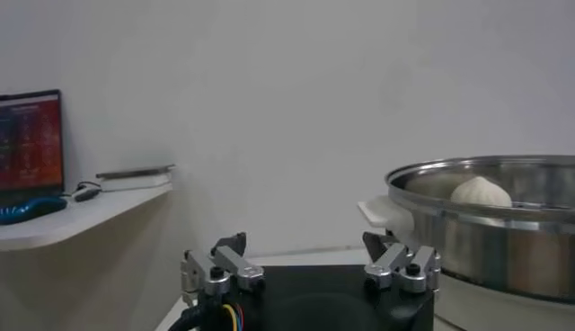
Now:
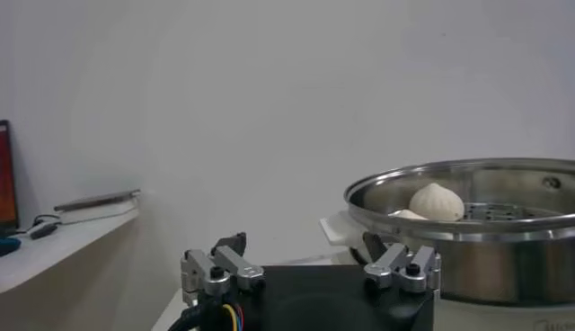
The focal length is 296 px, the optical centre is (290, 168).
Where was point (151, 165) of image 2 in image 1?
[187, 141]
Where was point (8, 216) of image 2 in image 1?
[55, 179]
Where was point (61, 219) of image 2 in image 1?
[101, 187]
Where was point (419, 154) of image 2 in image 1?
[459, 149]
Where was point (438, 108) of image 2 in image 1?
[485, 102]
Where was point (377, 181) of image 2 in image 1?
[420, 170]
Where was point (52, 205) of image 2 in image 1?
[94, 172]
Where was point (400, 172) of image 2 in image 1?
[445, 163]
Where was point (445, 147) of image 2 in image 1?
[489, 144]
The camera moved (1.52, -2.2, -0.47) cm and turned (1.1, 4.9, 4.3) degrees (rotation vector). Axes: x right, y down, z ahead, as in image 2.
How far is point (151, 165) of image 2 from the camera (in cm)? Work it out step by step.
Match in image 1: (187, 141)
Lens distortion: small
Without the rotation = (187, 141) rotated by (-1.1, -4.9, -4.3) degrees = (156, 155)
Parallax in y = 155 - 165 = -10 px
Pixels from centre = 155 - 168 = -13 px
Depth = (focal length · move down - pixels from centre · move ahead) / parallax = (296 · (-2.2) - (-13) · (-0.47)) / (-10) = (-651.2 - 6.11) / (-10) = -657.31 / (-10) = 65.7 cm
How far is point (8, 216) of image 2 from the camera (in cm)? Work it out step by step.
Match in image 1: (55, 179)
Lens distortion: small
Without the rotation = (55, 179) rotated by (-1.1, -4.9, -4.3) degrees = (12, 206)
Parallax in y = 206 - 216 = -10 px
Pixels from centre = 206 - 168 = 38 px
Depth = (focal length · move down - pixels from centre · move ahead) / parallax = (296 · (-2.2) - 38 · (-0.47)) / (-10) = (-651.2 - (-17.86)) / (-10) = -633.34 / (-10) = 63.3 cm
